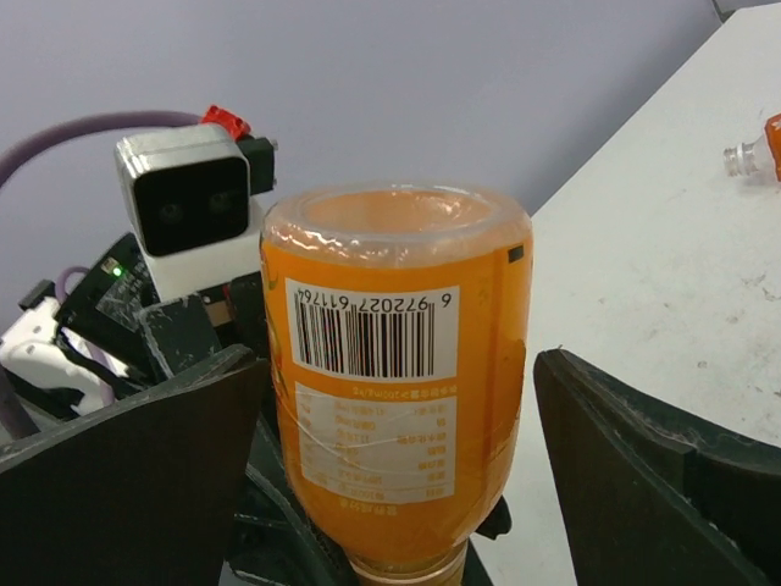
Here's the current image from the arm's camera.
Input: need width of the white sticker at pixel (x=378, y=444)
Answer in a sentence.
Output: Width-wise, the white sticker at pixel (x=378, y=444) comes in at 3.4 cm.
Input: how far is the white sticker at pixel (x=378, y=444) from the orange-labelled bottle at pixel (x=395, y=261) in real life
Answer in a sentence.
Output: Between the orange-labelled bottle at pixel (x=395, y=261) and the white sticker at pixel (x=378, y=444), the distance is 4.0 cm.
